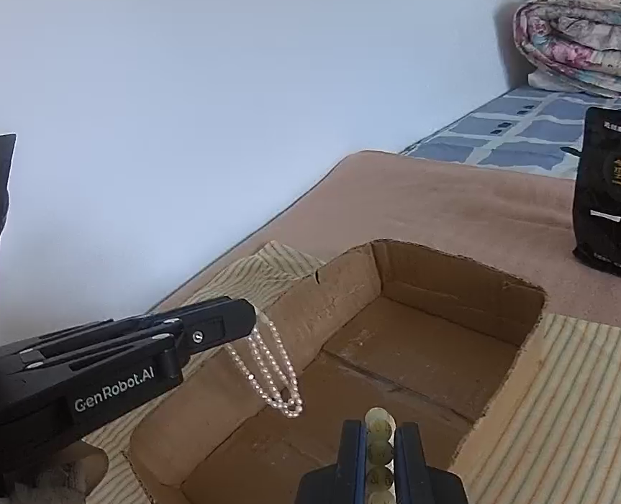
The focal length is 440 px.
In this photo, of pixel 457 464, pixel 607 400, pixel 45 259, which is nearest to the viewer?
pixel 457 464

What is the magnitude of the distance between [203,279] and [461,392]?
344mm

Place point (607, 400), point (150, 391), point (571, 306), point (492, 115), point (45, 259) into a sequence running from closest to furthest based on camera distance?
1. point (150, 391)
2. point (607, 400)
3. point (571, 306)
4. point (45, 259)
5. point (492, 115)

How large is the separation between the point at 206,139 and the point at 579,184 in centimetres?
42.3

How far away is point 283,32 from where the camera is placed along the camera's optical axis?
571 millimetres

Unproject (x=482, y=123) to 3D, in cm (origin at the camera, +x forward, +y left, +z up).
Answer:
(84.7, -34.6, 27.8)

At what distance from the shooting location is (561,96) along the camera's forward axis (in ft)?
3.001

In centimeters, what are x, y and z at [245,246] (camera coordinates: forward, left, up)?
(56.4, 8.4, 0.7)

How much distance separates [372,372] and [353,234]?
227mm

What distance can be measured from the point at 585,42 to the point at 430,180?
69.4 cm

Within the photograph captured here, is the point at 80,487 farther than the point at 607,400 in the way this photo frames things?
No

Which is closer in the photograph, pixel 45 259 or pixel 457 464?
pixel 457 464

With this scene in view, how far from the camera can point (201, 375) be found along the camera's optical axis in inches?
11.38

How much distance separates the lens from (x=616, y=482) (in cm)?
18.7

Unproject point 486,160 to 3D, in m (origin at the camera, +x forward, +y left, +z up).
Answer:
(0.651, -0.270, 0.151)

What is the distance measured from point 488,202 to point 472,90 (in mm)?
561

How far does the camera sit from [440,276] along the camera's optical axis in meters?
0.333

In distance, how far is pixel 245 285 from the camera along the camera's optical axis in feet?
1.580

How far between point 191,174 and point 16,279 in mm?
242

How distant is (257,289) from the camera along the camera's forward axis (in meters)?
0.465

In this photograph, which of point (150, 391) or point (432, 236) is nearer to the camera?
point (150, 391)

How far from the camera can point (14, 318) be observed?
0.399 meters

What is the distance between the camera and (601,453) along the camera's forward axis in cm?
20.6
